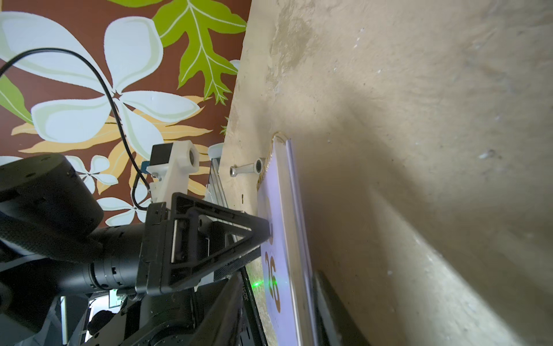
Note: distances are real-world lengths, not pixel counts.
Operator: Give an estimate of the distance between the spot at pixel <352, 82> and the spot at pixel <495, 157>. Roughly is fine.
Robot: 9 cm.
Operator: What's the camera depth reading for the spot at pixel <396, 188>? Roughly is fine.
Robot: 12 cm.
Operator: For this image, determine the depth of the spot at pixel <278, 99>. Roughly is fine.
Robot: 23 cm.
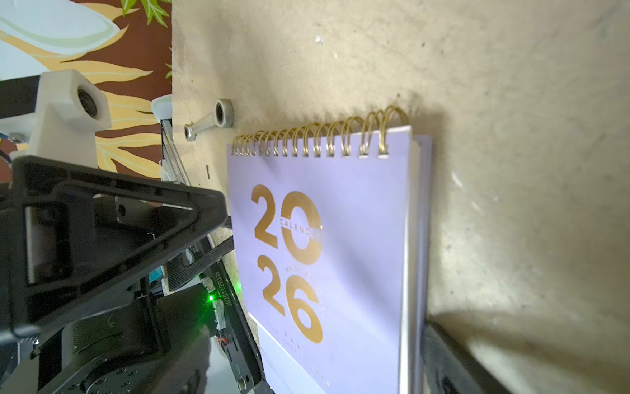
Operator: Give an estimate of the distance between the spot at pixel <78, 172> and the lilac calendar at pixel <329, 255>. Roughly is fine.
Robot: 12 cm.
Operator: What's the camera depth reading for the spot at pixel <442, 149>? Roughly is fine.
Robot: 8 cm.
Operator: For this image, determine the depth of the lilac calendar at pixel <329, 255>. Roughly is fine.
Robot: 11 cm.
